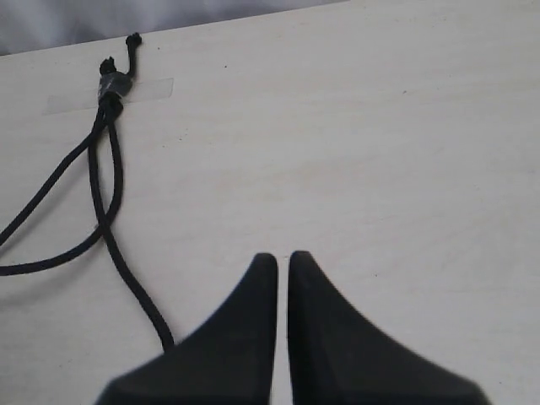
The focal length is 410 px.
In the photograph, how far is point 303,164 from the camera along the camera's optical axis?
1.085 ft

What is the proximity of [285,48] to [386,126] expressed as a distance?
160 mm

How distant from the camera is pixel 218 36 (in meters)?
0.482

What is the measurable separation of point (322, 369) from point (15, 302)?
0.311 m

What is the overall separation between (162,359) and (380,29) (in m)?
0.430

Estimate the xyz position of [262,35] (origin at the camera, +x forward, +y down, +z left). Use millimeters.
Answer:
(464, -168, 7)

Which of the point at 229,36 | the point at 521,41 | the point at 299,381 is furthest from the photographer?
the point at 229,36

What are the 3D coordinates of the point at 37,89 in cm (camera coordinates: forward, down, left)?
(48.2, -11.1, 26.6)

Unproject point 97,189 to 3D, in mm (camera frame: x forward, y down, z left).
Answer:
(354, 2, 145)

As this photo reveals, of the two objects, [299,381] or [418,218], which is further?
[418,218]

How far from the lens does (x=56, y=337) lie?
0.276m

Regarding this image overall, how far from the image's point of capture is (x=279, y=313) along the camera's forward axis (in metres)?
0.257

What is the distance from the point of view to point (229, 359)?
0.063 m

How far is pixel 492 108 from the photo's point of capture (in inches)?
12.98

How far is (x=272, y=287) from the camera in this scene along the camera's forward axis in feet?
0.305

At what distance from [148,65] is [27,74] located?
163mm

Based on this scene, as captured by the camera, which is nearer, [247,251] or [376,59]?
[247,251]

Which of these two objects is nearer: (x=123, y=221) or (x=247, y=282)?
(x=247, y=282)

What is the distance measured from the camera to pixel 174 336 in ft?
0.856

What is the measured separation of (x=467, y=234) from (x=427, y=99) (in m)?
0.132

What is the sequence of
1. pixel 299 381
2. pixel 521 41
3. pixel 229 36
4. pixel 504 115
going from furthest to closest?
1. pixel 229 36
2. pixel 521 41
3. pixel 504 115
4. pixel 299 381

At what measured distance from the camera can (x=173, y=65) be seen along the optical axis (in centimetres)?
46.1

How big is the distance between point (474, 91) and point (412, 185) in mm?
112
